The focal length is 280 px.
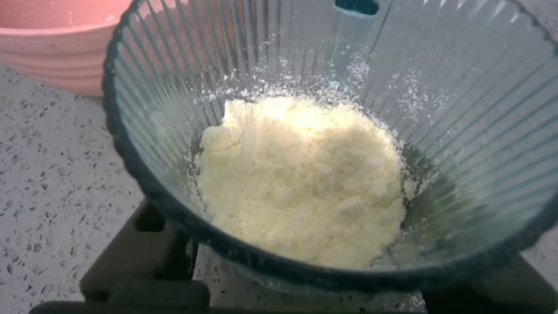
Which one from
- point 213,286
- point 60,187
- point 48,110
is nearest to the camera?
point 213,286

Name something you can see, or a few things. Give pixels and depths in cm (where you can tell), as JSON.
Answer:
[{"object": "cup", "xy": [453, 87]}, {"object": "pink bowl", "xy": [51, 44], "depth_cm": 10.4}]

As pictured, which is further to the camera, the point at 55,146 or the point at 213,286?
the point at 55,146

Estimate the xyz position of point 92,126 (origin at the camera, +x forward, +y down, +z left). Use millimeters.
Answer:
(169, -20, 111)

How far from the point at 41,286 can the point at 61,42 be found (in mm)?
106

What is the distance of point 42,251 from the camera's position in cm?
13.3

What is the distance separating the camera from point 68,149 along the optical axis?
0.161m

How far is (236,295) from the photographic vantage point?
128mm

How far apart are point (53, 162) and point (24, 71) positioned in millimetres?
52

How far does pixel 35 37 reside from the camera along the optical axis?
101 mm

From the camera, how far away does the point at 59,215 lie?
142 millimetres

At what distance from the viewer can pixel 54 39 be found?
0.336 feet

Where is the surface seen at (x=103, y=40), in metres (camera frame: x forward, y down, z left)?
(0.109, -0.047, 0.068)

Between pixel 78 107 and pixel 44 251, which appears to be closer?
pixel 44 251

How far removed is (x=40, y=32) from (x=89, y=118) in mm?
81

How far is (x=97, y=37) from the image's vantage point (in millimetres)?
107

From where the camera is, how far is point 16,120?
170 millimetres

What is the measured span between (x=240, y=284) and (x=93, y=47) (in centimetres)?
11.7
